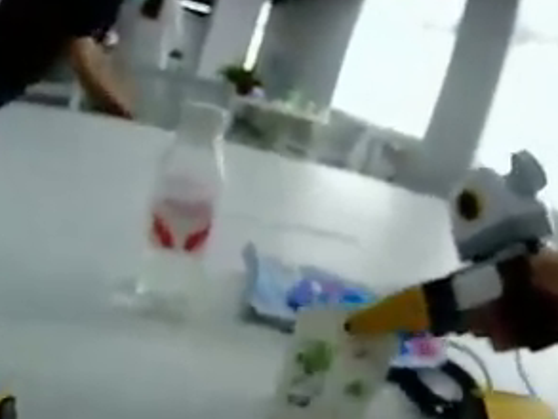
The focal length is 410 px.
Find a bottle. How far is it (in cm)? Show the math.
Pixel: (185, 195)
Edges: (153, 201), (214, 214)
Size in the image = sqrt((214 - 153)^2 + (214 - 201)^2) = 62 px
Real size ≈ 4.9 cm
Distance from the camera = focal length * real size / size in the image = 410 * 4.9 / 62 = 32.4 cm
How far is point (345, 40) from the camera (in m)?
4.32
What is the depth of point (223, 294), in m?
0.41
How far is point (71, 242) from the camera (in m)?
0.41
